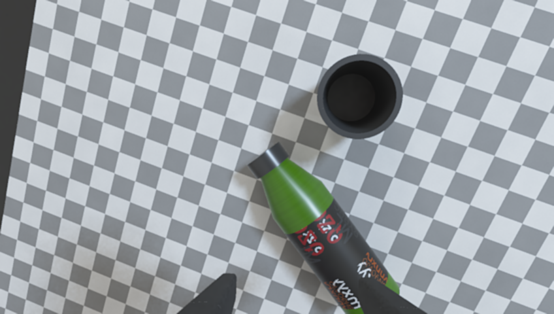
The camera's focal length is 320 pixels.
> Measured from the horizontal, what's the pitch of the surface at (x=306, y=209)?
17°
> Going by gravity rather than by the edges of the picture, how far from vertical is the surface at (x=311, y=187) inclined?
35°
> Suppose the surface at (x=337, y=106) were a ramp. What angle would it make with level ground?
0°
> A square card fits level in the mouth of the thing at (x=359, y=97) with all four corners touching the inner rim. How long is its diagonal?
4.2 cm
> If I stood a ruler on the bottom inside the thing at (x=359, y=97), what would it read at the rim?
5.4 cm
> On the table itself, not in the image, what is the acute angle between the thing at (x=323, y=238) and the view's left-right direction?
53°
